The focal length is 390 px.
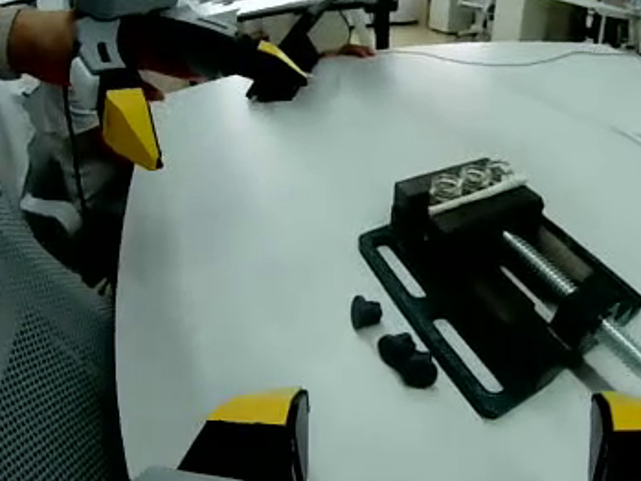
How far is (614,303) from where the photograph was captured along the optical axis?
146 millimetres

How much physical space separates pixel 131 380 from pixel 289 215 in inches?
6.70

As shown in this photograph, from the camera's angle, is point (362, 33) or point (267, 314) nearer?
point (267, 314)

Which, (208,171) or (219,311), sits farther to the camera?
(208,171)

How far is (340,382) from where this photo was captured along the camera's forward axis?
0.191 metres

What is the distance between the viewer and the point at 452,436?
0.158 metres

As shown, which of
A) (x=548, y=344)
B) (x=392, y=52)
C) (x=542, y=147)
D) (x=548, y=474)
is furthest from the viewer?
(x=392, y=52)

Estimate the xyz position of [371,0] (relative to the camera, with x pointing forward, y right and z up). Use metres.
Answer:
(0.685, 0.075, 0.485)

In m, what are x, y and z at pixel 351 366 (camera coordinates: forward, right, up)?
(0.197, 0.014, -0.066)

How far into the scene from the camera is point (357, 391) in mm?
185

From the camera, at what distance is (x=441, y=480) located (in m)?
0.143

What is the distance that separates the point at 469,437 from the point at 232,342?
13.7cm

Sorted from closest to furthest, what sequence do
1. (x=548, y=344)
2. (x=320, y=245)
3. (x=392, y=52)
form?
(x=548, y=344) → (x=320, y=245) → (x=392, y=52)

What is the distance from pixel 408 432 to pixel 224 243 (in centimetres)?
18.6

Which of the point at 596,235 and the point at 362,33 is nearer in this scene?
the point at 596,235

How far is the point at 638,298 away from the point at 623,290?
0.012 metres

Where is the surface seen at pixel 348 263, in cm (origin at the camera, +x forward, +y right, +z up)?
(25.5, 1.8, -1.5)

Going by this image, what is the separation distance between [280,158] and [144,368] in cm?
23.7

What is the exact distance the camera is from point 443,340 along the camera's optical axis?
0.194 metres

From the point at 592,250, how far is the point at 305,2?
672 mm

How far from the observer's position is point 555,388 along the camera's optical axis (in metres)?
0.162

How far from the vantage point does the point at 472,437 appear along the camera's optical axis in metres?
0.154

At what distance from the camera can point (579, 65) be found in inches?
23.73
